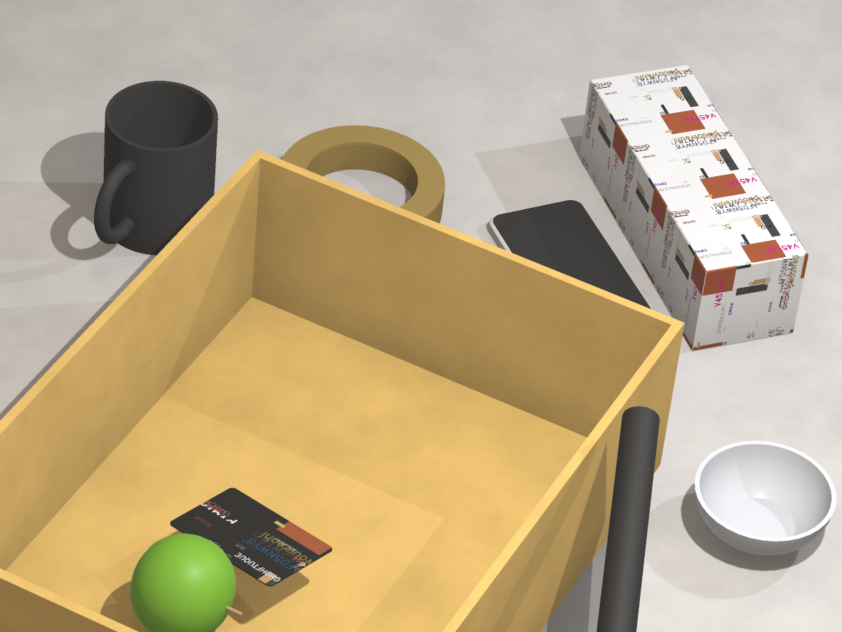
Input: Guess how far the box at x=692, y=207 is from the lens. Give it in metres.
Output: 2.30 metres
Input: What's the range from the camera to the point at x=34, y=399 in metres?
Output: 2.04 metres
Input: the depth at the card at x=252, y=536 in metres?
Output: 2.09 metres
Input: What is the depth value of the mug at x=155, y=163 in metres?
Output: 2.28 metres
Input: Is the point at x=179, y=10 farther from the camera than the point at x=86, y=465, or is it the other way around?
Output: the point at x=179, y=10
